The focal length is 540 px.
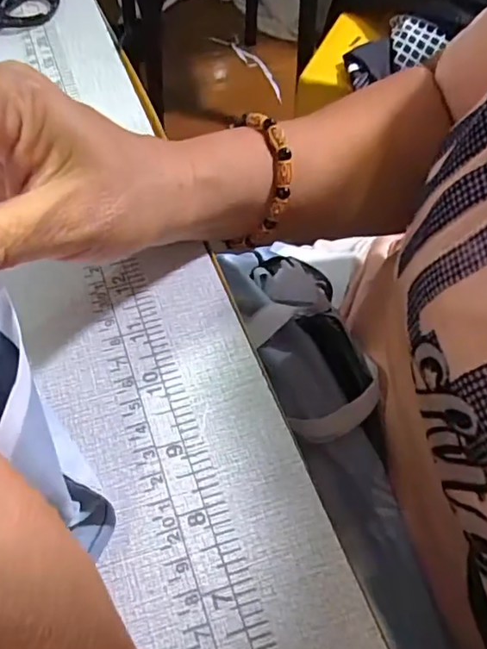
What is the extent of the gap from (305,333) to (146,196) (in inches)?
6.79

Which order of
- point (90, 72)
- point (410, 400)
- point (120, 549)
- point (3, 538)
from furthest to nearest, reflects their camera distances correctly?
point (90, 72), point (410, 400), point (120, 549), point (3, 538)

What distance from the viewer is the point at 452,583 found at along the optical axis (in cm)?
26.0

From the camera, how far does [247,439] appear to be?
0.670 feet

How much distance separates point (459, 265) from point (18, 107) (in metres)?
0.165

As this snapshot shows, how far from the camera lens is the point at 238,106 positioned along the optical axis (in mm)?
1493

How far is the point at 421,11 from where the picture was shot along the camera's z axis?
742 mm

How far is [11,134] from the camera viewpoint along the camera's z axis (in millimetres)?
147

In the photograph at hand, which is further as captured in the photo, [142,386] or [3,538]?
[142,386]

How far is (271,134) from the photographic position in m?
0.236

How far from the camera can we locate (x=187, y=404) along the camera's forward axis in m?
0.209

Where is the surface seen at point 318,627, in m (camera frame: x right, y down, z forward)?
(0.022, 0.094, 0.173)

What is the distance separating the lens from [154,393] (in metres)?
0.211

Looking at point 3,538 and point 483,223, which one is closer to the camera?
point 3,538

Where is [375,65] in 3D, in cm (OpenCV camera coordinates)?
(17.0, -34.9, 76.3)

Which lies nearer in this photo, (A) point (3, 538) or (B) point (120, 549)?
(A) point (3, 538)

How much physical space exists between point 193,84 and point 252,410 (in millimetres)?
1604

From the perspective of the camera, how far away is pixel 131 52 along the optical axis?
157.6cm

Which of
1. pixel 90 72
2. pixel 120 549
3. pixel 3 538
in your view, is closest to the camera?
pixel 3 538

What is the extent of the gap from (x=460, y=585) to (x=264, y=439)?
12.3cm

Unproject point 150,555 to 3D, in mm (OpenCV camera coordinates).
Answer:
(-33, 78, 180)

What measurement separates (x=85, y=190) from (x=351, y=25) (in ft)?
2.684

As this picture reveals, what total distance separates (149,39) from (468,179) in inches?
62.99
